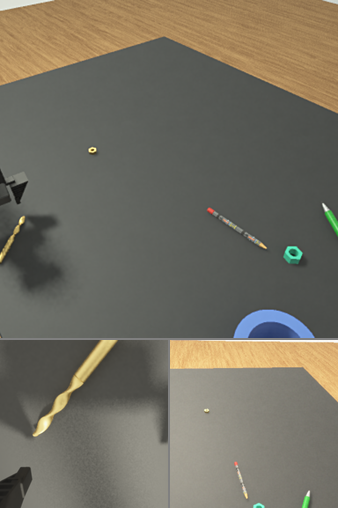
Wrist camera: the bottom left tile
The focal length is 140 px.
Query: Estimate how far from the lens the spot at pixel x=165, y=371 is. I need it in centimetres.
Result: 10.0
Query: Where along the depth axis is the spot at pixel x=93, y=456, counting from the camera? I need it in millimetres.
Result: 129
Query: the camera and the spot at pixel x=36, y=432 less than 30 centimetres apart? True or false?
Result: True
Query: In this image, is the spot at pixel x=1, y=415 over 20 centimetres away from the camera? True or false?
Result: False
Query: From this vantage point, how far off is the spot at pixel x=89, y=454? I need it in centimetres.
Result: 12.8
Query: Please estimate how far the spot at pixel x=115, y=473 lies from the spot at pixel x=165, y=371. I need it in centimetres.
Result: 9.5
